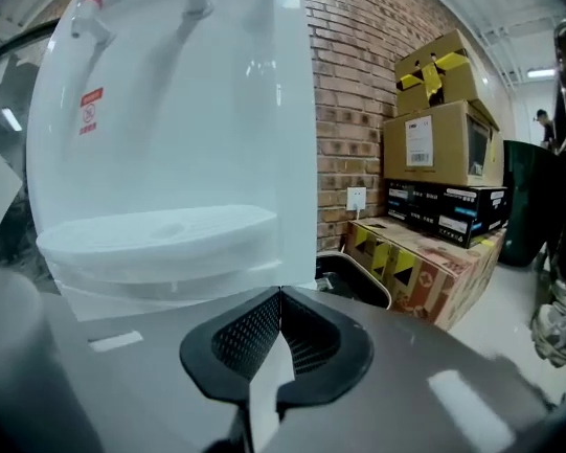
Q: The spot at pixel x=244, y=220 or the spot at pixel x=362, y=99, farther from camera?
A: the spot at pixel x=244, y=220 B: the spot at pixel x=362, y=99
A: B
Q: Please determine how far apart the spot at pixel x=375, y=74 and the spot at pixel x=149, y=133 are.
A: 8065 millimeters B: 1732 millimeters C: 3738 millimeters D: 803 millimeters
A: D
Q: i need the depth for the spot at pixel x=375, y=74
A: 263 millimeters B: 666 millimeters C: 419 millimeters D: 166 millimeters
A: C
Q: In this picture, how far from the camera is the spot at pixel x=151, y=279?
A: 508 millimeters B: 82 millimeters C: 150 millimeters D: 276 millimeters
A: B
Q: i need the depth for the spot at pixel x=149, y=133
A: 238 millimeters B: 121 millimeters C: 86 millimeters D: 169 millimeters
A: C
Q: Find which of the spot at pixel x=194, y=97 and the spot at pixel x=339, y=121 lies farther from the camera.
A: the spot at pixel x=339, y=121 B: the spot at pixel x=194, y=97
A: A
